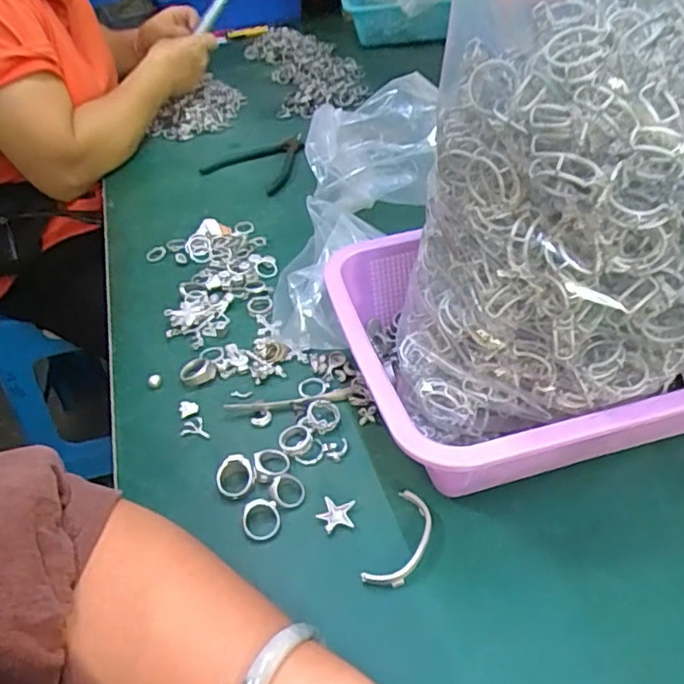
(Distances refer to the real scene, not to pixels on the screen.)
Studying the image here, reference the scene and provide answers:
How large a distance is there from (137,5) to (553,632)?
1174 mm

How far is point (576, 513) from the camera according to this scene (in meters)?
0.376

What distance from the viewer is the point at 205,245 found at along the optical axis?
2.016 feet

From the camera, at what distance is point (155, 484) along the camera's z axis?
0.418 meters

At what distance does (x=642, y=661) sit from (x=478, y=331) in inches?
7.38

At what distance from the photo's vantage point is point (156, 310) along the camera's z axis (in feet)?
1.800

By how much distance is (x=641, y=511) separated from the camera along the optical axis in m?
0.373

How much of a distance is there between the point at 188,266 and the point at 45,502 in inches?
14.32

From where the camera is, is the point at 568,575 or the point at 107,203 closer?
the point at 568,575

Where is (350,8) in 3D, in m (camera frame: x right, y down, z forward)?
(0.016, -0.597, 1.087)

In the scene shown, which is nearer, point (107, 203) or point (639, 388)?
point (639, 388)

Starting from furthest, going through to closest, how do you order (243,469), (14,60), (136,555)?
(14,60) > (243,469) > (136,555)

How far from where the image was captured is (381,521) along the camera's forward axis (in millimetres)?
381

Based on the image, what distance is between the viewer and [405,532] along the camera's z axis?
1.221 ft

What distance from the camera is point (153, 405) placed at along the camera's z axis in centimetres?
46.4

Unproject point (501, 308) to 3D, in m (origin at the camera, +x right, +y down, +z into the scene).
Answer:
(0.080, -0.017, 0.307)

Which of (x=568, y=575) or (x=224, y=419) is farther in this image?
(x=224, y=419)

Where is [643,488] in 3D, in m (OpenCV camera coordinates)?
(0.191, 0.093, 0.385)

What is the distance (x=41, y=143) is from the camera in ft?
2.193

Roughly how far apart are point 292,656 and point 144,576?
79 mm

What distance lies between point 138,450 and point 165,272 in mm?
219

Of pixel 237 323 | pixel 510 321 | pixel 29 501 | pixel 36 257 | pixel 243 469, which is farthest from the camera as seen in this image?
pixel 36 257

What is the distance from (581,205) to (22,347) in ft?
3.206
